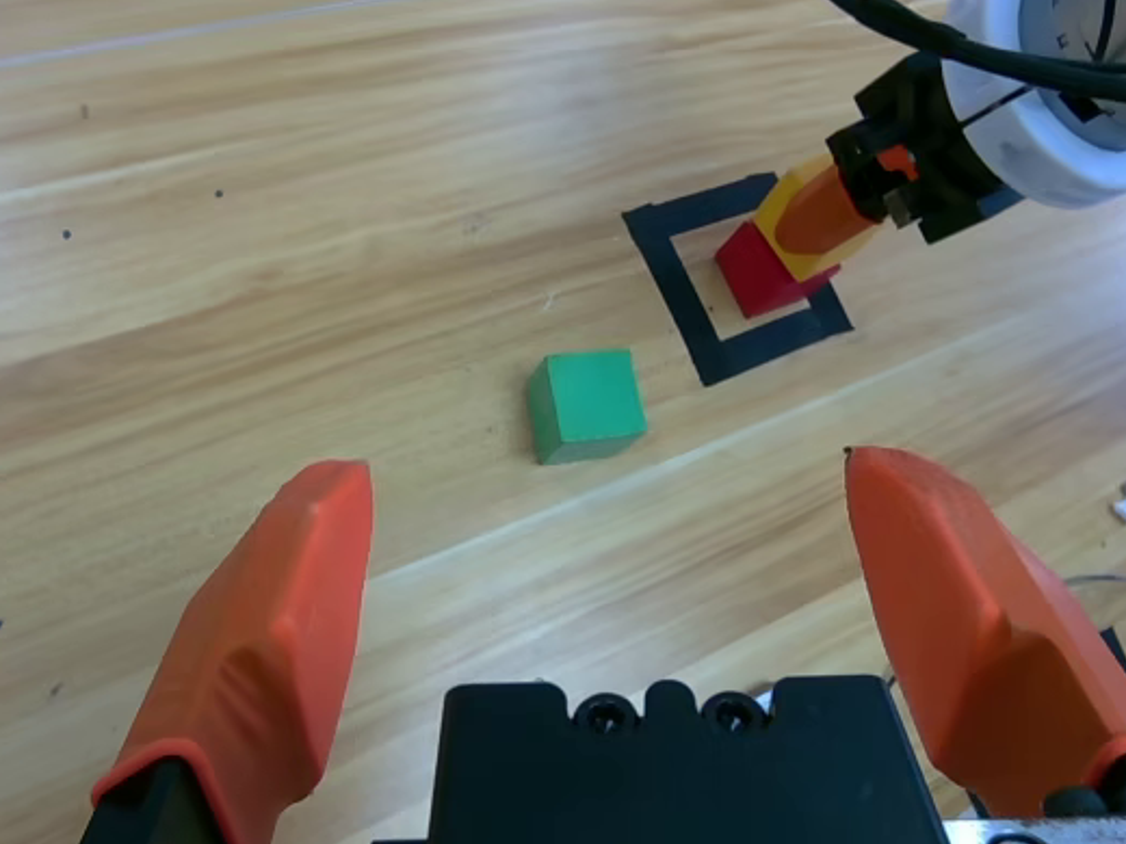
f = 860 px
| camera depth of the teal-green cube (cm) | 37.1 |
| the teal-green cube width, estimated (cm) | 5.0 |
